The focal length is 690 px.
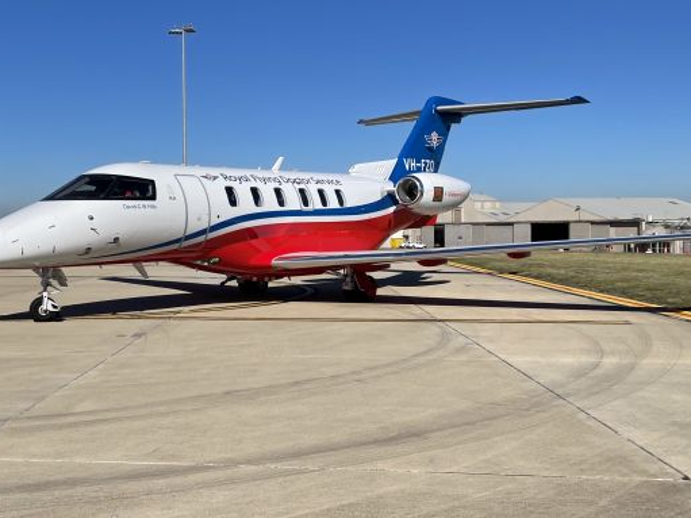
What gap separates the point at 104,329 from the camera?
11.3 m

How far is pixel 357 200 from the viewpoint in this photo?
1868cm

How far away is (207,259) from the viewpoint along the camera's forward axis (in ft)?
48.0

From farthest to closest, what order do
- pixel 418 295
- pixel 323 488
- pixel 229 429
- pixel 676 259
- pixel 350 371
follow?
pixel 676 259 → pixel 418 295 → pixel 350 371 → pixel 229 429 → pixel 323 488

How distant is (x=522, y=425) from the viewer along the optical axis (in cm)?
585

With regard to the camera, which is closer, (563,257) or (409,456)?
(409,456)

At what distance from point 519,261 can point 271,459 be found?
32.9 metres

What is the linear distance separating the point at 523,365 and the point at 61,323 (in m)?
7.92

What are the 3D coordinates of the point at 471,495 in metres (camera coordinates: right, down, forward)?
(0.79, 1.48, 4.32)

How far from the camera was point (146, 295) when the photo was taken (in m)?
17.2

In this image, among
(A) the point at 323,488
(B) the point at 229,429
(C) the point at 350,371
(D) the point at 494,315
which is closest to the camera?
(A) the point at 323,488

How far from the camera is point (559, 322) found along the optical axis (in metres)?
12.5

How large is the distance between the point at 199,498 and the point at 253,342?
5.83 meters

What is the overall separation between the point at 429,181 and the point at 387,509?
15.1m

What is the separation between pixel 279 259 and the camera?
1545 centimetres

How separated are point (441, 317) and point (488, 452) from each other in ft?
26.4

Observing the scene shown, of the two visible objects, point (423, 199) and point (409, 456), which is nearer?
point (409, 456)

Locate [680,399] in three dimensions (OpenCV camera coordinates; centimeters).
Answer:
(329, 138, 680)

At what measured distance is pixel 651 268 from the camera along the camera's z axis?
2954 centimetres

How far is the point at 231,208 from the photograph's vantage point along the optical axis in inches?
587

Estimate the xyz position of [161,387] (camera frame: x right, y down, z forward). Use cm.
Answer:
(-192, 134, 716)

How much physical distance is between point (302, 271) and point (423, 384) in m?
8.71
